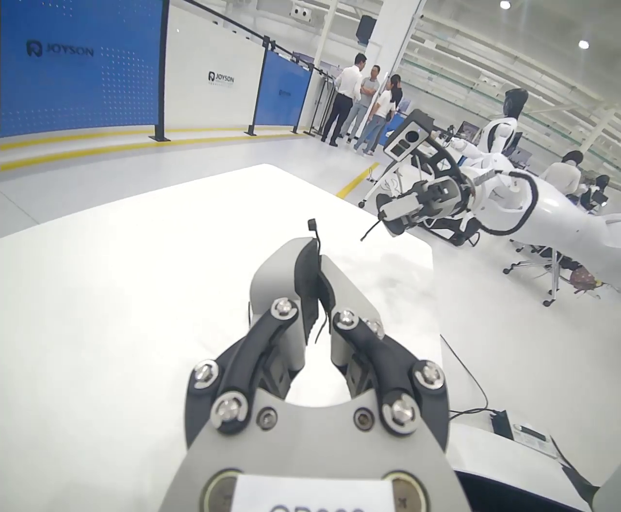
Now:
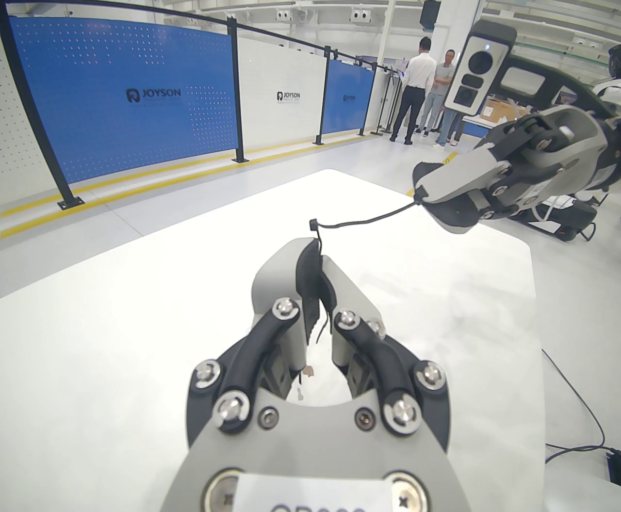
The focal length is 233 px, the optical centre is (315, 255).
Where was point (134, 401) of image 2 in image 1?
[76, 404]
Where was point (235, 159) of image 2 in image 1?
[153, 136]
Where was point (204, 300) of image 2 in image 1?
[145, 294]
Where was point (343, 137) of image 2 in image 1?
[276, 132]
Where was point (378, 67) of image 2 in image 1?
[315, 69]
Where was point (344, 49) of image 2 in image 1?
[282, 42]
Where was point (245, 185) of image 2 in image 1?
[167, 169]
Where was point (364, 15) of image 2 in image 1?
[304, 13]
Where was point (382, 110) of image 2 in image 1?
[316, 112]
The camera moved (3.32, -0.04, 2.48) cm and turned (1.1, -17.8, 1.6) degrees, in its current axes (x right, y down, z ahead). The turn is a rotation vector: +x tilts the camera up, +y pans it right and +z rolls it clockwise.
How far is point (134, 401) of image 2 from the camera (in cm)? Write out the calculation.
In image 1: (76, 404)
Lens distortion: too large to triangulate
Estimated depth: about 20.6 cm
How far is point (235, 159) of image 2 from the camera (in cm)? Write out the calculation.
In image 1: (153, 136)
Lens distortion: too large to triangulate
Estimated depth: about 246.5 cm
